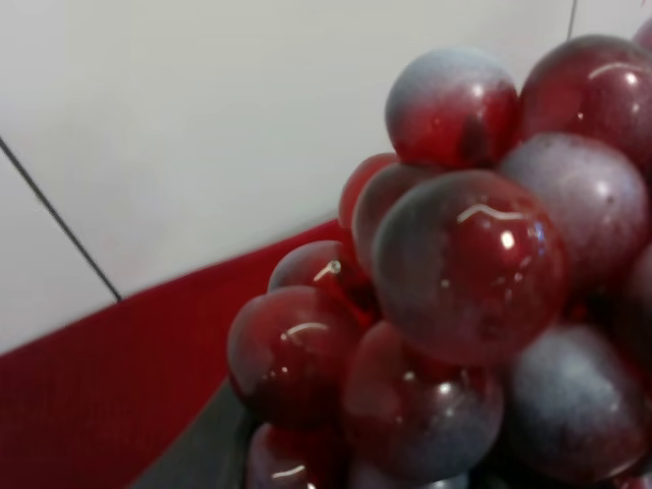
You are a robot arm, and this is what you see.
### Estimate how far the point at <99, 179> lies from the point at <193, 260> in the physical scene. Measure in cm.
10.1 cm

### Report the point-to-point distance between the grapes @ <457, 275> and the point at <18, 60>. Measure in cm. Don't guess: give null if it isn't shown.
31.0 cm

